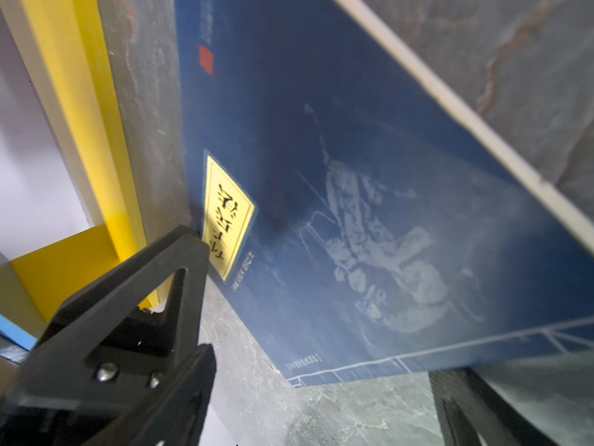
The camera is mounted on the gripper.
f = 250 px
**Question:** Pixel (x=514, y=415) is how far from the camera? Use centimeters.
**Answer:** It's 5.8 cm away.

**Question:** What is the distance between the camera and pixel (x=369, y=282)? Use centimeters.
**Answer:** Around 9.5 cm.

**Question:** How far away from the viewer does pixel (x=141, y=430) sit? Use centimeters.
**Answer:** 6.3 cm.

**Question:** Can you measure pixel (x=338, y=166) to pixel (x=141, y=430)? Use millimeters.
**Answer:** Best guess: 80 mm.

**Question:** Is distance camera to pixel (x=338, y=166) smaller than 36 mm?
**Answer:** No.

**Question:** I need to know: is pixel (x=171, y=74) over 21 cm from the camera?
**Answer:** No.

